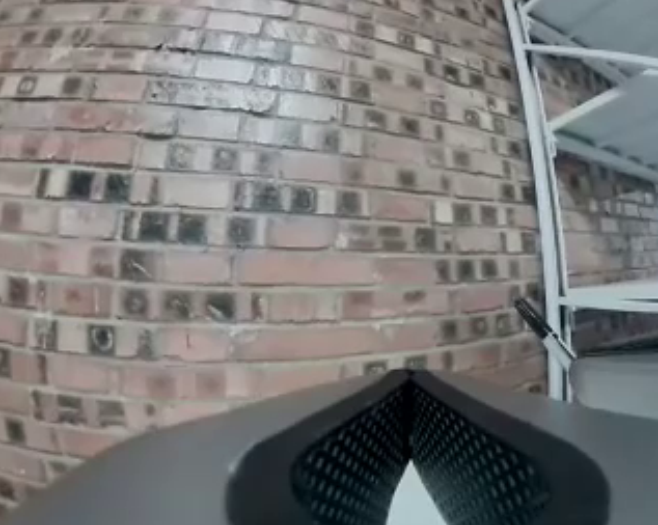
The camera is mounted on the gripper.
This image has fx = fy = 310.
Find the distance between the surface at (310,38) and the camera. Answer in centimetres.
58.6 centimetres

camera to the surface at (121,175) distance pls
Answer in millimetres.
502 millimetres

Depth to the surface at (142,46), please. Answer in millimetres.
514 millimetres

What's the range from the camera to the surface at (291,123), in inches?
22.3 inches

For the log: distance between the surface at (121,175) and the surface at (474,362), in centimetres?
74.9 centimetres

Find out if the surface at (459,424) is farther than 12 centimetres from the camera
no

